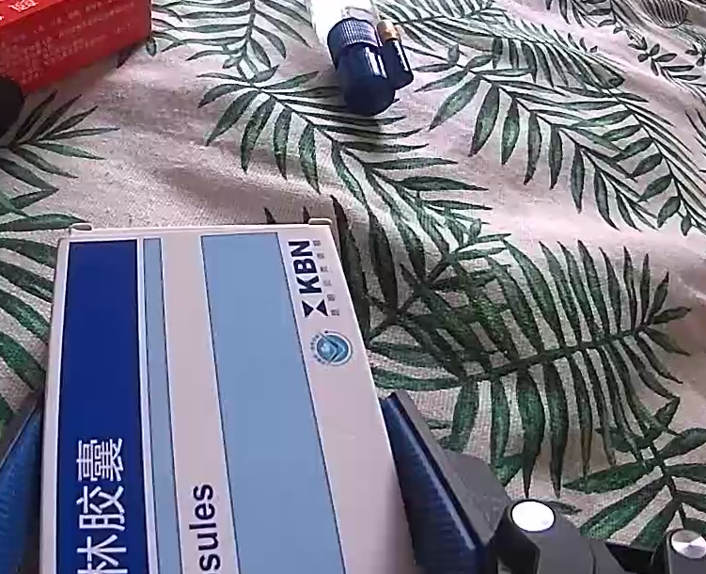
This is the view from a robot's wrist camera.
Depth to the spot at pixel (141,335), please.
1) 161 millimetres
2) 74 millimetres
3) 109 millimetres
3)
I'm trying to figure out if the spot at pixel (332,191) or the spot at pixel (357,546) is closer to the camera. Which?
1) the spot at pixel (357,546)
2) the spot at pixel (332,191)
1)
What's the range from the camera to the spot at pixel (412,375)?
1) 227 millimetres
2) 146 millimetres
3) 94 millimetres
2)
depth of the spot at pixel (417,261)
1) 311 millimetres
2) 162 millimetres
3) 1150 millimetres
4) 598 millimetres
2)
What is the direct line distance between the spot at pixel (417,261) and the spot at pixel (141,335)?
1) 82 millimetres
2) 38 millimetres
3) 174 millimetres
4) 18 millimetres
1)
